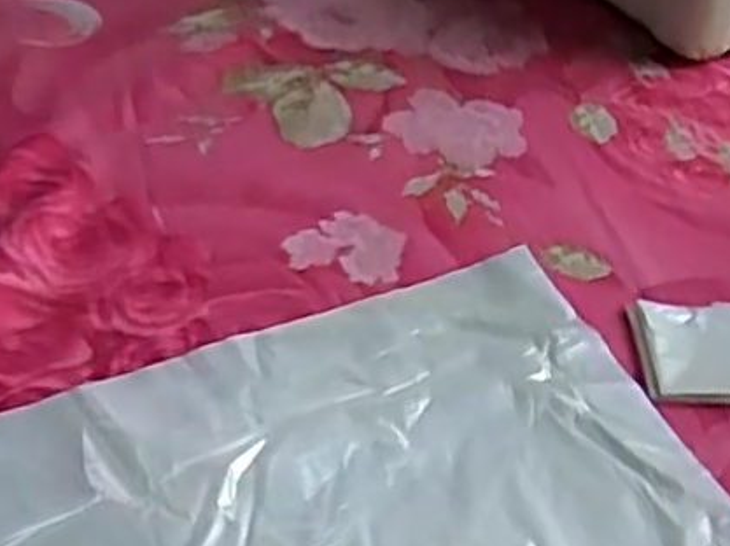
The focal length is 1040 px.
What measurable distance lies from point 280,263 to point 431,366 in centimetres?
10.6

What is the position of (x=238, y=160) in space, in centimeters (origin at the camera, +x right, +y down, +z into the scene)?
(-7.2, -6.5, 60.0)

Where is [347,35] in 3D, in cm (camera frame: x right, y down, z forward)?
(-1.2, -16.1, 70.4)

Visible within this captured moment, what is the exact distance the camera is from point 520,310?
1.623 feet

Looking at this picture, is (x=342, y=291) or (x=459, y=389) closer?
(x=459, y=389)

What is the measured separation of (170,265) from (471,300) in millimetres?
152

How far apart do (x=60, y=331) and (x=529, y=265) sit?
0.226 metres

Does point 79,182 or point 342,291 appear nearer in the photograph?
point 342,291

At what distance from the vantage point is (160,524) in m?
0.412

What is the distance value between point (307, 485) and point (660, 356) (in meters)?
0.177

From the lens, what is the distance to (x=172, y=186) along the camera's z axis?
22.70 inches

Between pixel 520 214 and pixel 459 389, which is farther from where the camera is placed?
pixel 520 214

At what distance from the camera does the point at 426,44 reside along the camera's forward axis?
0.680m

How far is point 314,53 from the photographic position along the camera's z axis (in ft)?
2.230

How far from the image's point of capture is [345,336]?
0.487 metres

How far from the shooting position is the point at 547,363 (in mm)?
475

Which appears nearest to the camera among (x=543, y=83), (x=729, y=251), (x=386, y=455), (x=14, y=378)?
(x=386, y=455)

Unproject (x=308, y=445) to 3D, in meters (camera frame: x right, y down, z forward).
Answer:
(-0.023, 0.071, 0.434)

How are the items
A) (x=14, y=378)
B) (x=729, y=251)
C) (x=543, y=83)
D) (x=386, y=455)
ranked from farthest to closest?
(x=543, y=83)
(x=729, y=251)
(x=14, y=378)
(x=386, y=455)

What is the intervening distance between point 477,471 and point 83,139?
0.315 m

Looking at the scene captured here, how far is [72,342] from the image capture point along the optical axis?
494 millimetres

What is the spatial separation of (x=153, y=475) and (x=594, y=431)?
0.610 feet

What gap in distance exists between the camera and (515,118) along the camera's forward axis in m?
0.624
